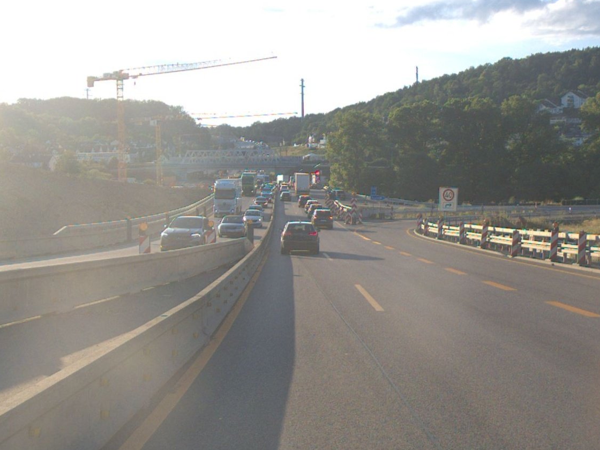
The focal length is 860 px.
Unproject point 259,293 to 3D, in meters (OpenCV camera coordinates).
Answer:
(-0.90, 1.47, 19.48)

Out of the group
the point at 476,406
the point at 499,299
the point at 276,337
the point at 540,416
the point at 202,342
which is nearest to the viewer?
the point at 540,416

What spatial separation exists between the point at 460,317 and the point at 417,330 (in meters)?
1.94

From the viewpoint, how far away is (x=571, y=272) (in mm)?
27757

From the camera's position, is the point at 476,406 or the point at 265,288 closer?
the point at 476,406

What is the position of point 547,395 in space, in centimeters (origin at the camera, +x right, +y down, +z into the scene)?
(231, 151, 799)

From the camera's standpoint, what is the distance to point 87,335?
1230 cm

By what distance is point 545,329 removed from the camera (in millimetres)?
13165

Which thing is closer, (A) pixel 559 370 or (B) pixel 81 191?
(A) pixel 559 370

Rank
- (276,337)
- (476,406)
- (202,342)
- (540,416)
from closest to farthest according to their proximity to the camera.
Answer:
(540,416)
(476,406)
(202,342)
(276,337)

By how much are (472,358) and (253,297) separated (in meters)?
8.89

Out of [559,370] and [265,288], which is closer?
[559,370]

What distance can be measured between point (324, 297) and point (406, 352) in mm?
8016

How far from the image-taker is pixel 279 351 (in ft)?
35.3

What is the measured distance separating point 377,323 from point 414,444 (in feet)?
24.7

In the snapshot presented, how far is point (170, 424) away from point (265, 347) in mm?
4239

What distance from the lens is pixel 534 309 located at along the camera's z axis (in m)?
16.0

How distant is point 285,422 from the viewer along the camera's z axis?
6813mm

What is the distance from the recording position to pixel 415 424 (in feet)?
22.5

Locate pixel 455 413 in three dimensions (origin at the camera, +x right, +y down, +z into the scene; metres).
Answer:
(1.30, 1.51, 7.20)

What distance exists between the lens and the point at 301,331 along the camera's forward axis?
12676mm

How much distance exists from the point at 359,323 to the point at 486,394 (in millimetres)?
5921

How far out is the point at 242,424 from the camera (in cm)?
682
